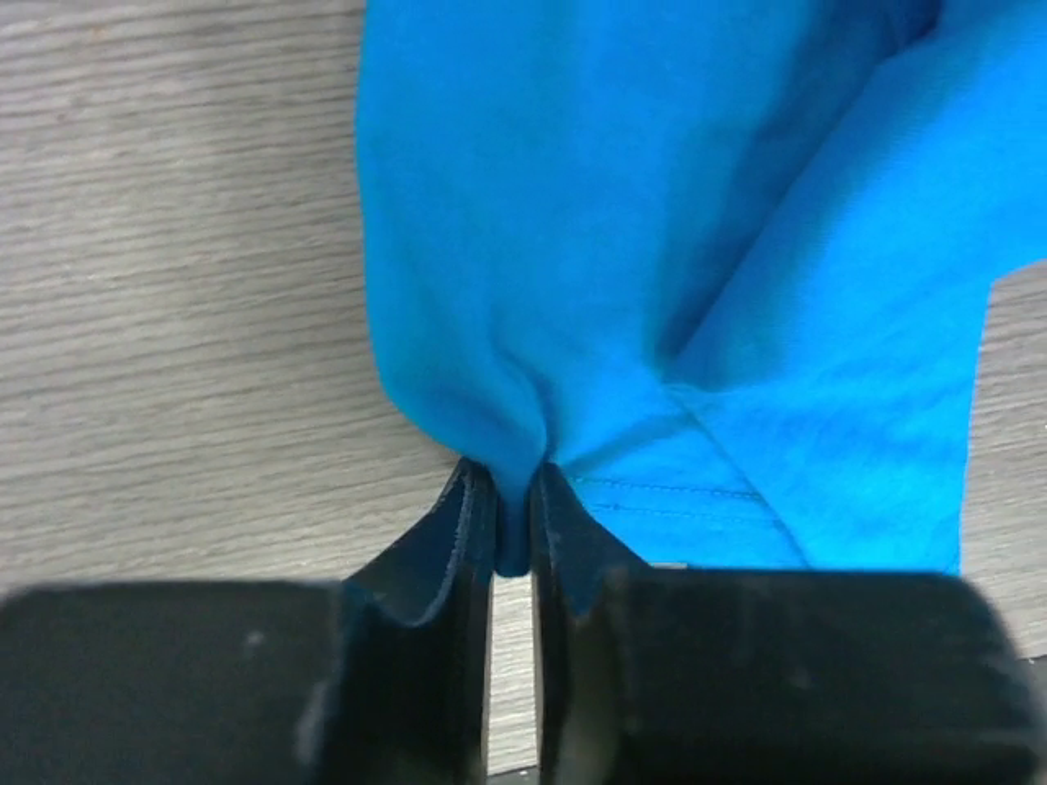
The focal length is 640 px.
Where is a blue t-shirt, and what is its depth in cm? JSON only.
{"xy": [689, 246], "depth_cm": 13.1}
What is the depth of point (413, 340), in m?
0.131
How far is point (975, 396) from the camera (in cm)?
16.6
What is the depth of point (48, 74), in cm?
10.1
